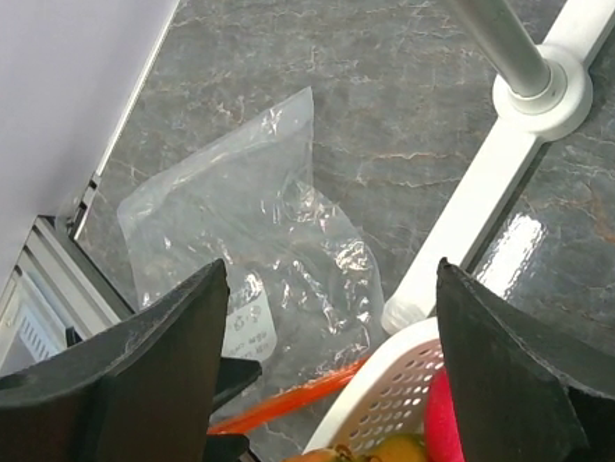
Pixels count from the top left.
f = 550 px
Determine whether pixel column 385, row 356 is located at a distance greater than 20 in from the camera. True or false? false
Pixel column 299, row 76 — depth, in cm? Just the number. 47.3
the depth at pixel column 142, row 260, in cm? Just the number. 57.3
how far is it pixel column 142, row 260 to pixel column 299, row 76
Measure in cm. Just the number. 25.2
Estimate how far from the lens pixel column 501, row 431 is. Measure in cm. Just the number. 9.1
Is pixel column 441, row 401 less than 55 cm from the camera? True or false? true
